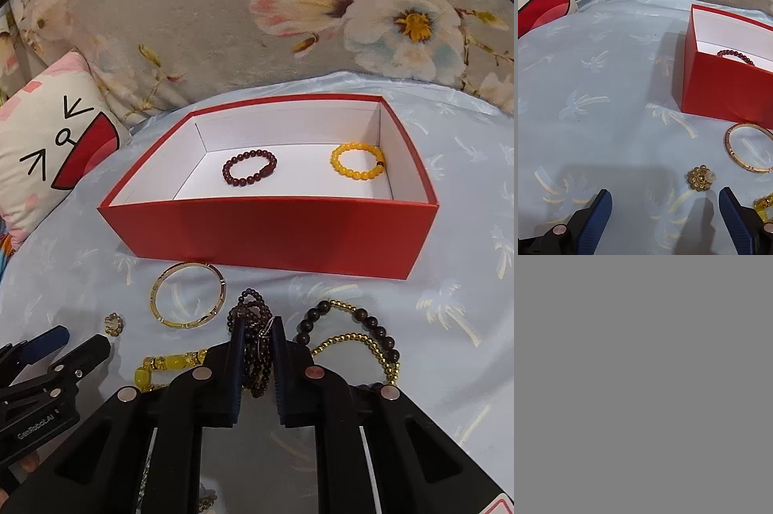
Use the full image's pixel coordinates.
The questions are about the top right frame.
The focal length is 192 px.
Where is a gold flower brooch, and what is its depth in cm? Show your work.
Pixel: (701, 178)
Edges: (688, 171), (711, 184)
Apparent size = √((711 − 688)² + (184 − 171)²) = 26 px
Real size ≈ 2.0 cm
Depth = focal length × real size / apparent size = 192 × 2.0 / 26 = 14.8 cm
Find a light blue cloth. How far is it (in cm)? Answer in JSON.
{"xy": [555, 124], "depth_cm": 15.4}
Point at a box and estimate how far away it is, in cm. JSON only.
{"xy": [763, 99], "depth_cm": 15.3}
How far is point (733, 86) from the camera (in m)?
0.15
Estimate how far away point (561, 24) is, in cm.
28.7
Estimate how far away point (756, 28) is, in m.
0.25
